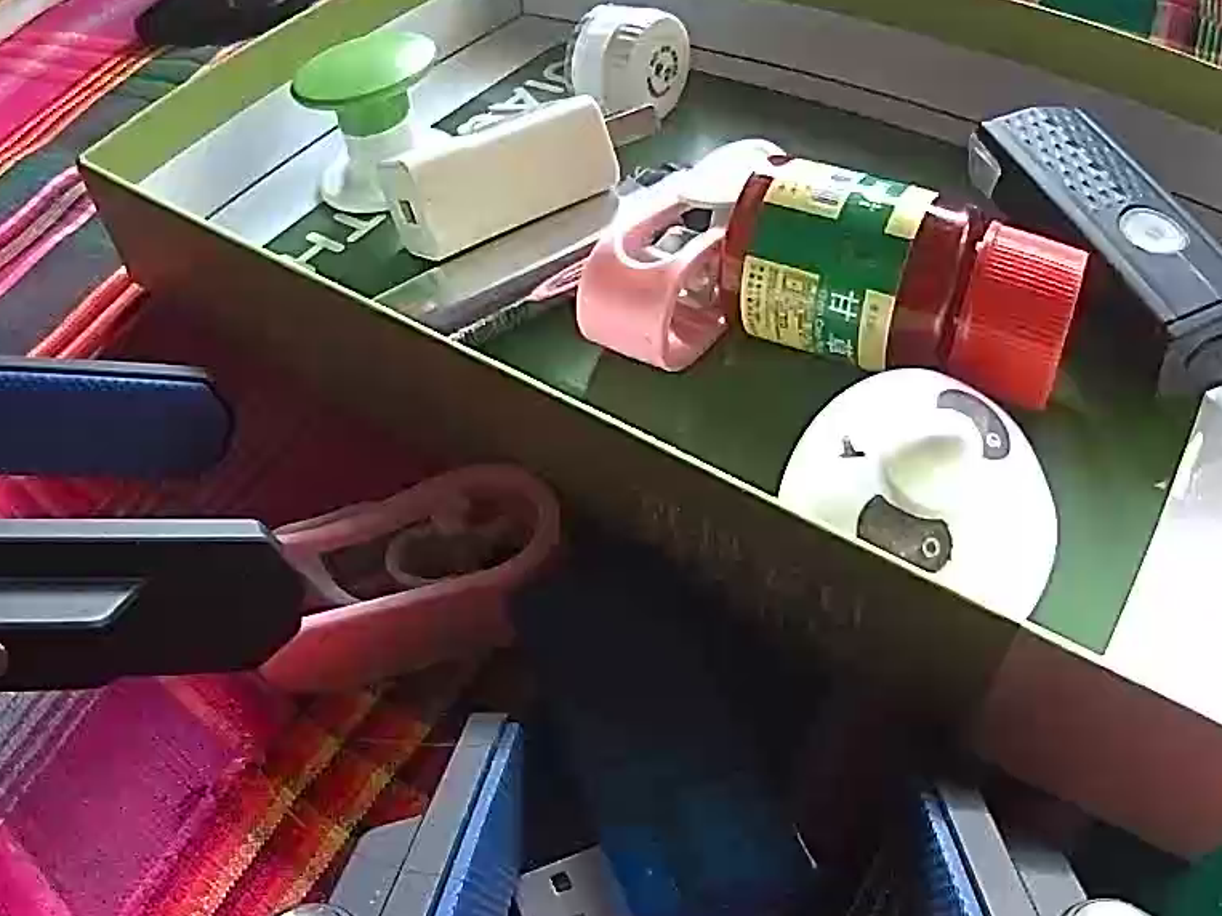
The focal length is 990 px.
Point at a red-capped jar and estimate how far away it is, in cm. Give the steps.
Position in the image: (894, 274)
Edges: (725, 230), (1069, 328)
Apparent span = sqrt((1069 - 725)^2 + (328 - 230)^2) = 358 px
Actual span: about 5.6 cm
Distance from the camera = focal length * actual span / apparent span = 990 * 5.6 / 358 = 15.5 cm
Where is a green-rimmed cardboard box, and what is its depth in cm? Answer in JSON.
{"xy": [1168, 713], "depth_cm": 9.4}
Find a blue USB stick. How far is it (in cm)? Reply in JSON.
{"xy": [671, 812], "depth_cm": 11.3}
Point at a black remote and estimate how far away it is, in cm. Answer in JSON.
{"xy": [1121, 242], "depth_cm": 15.5}
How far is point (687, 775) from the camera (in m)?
0.12
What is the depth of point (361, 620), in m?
0.13
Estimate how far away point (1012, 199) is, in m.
0.18
